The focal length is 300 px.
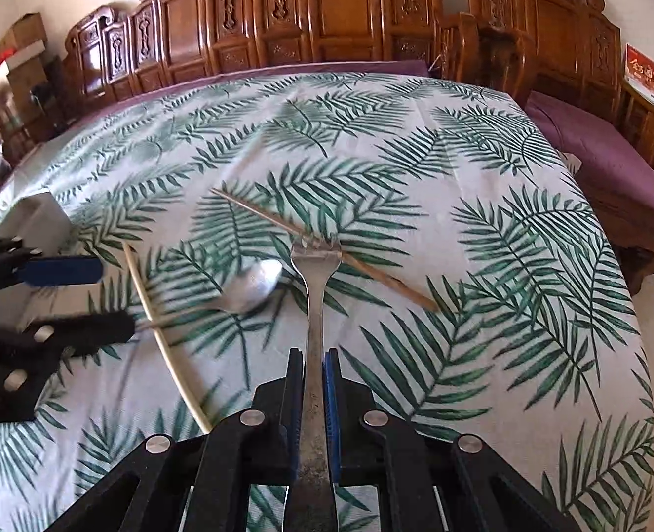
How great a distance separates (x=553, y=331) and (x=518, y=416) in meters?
0.061

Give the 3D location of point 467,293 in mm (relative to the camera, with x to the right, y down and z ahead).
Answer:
(84, 15, 168)

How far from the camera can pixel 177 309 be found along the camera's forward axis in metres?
0.175

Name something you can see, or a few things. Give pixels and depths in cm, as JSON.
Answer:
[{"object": "steel fork", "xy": [315, 346], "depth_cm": 12.1}]

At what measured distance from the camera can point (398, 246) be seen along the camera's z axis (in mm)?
195

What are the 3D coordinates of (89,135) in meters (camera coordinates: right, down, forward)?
(-0.540, -0.314, 0.494)

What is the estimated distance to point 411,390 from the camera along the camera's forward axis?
135 mm

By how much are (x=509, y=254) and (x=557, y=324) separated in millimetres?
60

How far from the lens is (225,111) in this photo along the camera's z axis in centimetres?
39.1

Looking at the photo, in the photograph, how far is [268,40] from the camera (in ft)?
3.086

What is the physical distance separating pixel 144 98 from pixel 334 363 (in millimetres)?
1463

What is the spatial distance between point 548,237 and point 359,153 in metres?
0.183

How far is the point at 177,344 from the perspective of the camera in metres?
0.160

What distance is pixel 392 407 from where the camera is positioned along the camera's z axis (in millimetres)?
131

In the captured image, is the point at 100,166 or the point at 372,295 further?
the point at 100,166

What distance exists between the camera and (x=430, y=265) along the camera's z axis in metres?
0.184

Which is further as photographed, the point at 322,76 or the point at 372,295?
the point at 322,76

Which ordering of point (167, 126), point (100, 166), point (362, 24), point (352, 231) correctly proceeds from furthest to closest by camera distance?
point (362, 24), point (167, 126), point (100, 166), point (352, 231)
